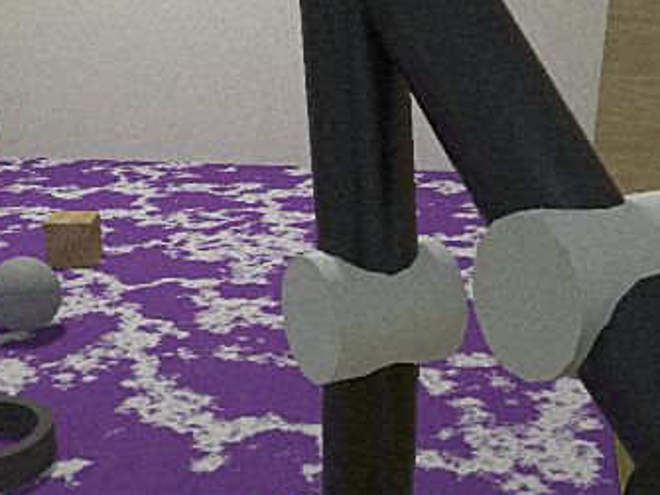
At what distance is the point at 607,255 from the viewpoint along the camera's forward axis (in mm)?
288

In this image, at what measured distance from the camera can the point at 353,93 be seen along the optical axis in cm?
36.5

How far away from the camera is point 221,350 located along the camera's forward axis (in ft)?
2.50

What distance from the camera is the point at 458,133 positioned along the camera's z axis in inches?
12.77

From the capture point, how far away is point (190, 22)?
1439mm

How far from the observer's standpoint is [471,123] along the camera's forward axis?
32.0 centimetres

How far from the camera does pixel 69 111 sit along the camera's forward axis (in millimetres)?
1523

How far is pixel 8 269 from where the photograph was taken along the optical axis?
2.530 feet

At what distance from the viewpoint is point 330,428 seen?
404mm

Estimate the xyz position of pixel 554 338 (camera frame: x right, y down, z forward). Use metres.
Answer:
(0.070, 0.029, 0.293)
